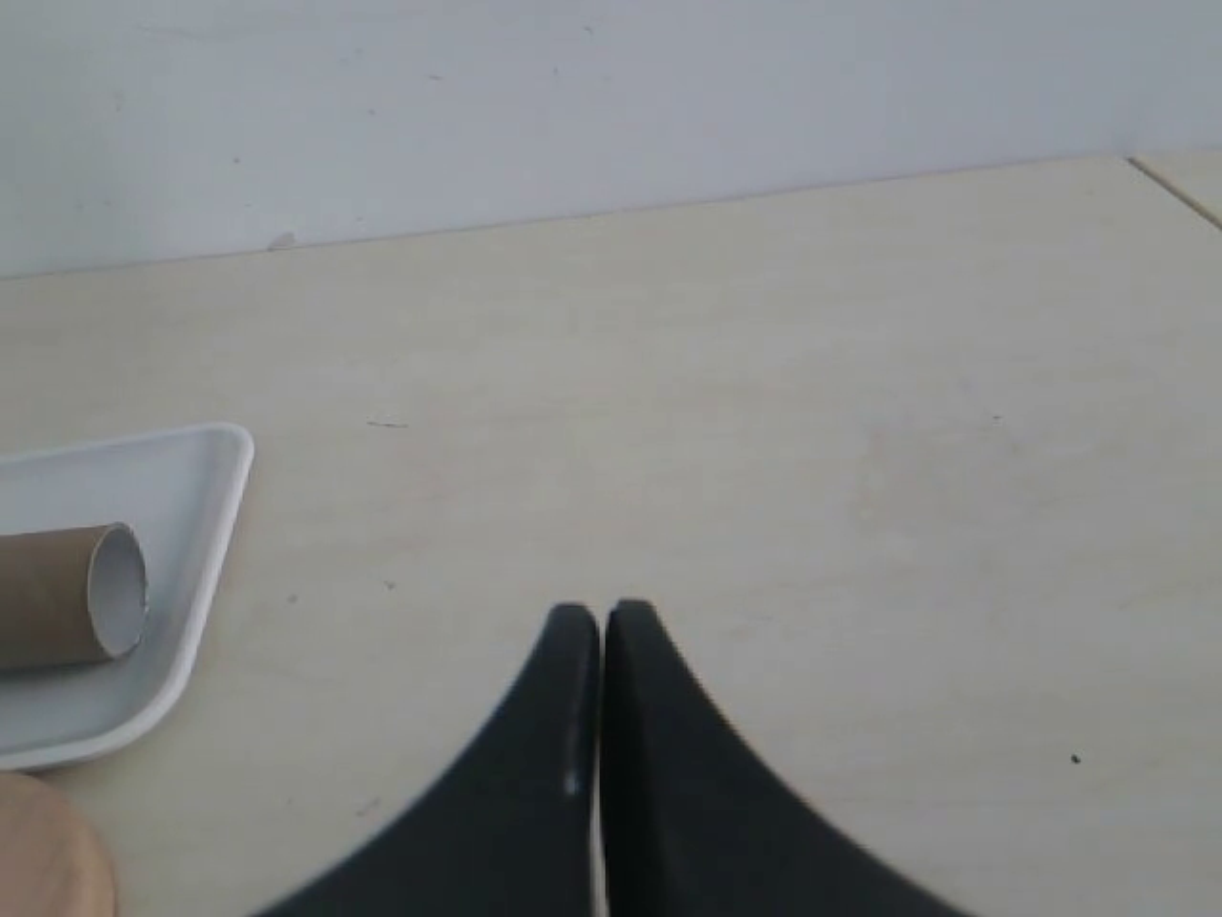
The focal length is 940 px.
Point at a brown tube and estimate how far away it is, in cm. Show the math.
Pixel: (73, 583)
Edges: (65, 530), (77, 661)
Span in the image = √((77 - 65)² + (661 - 530)²) = 132 px
Actual span ≈ 4.7 cm
Distance = focal length × actual span / span in the image = 940 × 4.7 / 132 = 33.5 cm
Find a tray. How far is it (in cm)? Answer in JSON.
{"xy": [172, 482], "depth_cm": 45.1}
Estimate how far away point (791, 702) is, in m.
0.315
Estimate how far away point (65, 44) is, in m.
0.595
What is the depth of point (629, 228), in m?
0.643
